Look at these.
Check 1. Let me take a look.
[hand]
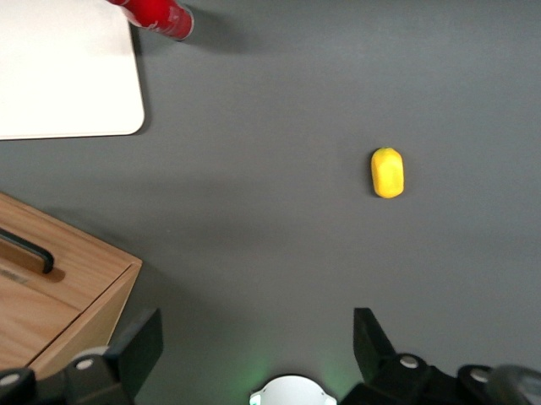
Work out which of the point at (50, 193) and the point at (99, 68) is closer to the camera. point at (99, 68)
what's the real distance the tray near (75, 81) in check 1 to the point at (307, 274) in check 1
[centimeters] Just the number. 51.2
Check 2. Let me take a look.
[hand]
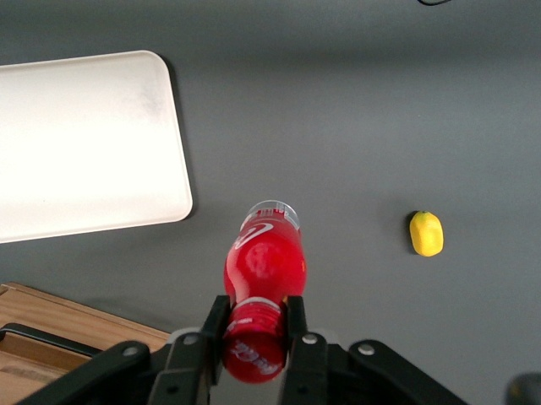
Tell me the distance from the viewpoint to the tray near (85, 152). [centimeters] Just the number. 51.2
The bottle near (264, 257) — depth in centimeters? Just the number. 17.6
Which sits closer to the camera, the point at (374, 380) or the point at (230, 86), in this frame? point at (374, 380)
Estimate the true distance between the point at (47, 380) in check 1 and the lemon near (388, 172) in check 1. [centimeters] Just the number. 47.2
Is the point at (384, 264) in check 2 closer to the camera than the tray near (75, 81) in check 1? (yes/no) No.
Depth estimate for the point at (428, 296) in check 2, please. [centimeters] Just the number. 61.9
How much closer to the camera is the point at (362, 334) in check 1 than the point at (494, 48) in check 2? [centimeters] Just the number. 38.7
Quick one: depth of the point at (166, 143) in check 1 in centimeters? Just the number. 54.3
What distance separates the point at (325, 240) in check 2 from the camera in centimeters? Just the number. 57.6
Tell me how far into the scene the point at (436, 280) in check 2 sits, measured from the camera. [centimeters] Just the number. 61.2
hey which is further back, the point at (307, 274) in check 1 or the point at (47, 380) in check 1 point at (307, 274) in check 1
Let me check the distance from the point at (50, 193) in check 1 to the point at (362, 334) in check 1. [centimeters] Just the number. 64.2
